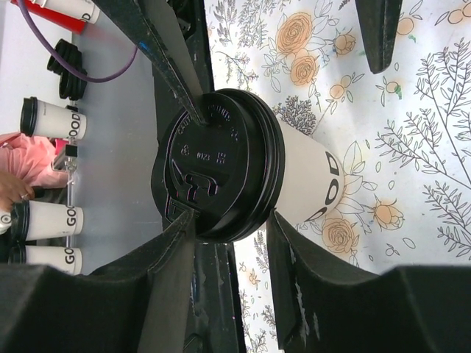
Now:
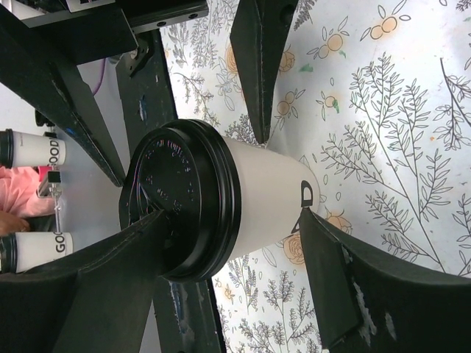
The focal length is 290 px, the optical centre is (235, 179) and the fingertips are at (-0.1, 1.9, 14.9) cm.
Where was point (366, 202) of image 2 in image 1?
[423, 193]
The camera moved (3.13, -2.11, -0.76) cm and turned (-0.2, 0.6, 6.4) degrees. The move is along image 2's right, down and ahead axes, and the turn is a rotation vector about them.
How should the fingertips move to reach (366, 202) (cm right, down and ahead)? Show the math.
In image 1: (423, 193)
Lens distortion: small
Without the rotation = (423, 193) rotated by (0.2, -0.6, -6.4) degrees = (419, 171)
Shift in x = 419 - 366 = 53 px
Pixels from centre = 419 - 235 = 184 px
Depth = (focal length · move right - pixels from centre · move ahead) / shift = (290 · 3.13 - 184 · (-0.76)) / 53 = (907.7 - (-139.84)) / 53 = 1047.54 / 53 = 19.8 cm
Right of the camera = (x - centre x) · depth / focal length = (366 - 235) · 19.8 / 290 = 8.9 cm
Down from the camera = (y - centre y) · depth / focal length = (202 - 179) · 19.8 / 290 = 1.6 cm
From the fingertips = (right, down, depth) - fingertips = (8.9, 1.6, 19.8) - (-0.1, 1.9, 14.9) = (9.0, -0.3, 4.9) cm
Between the fingers? no
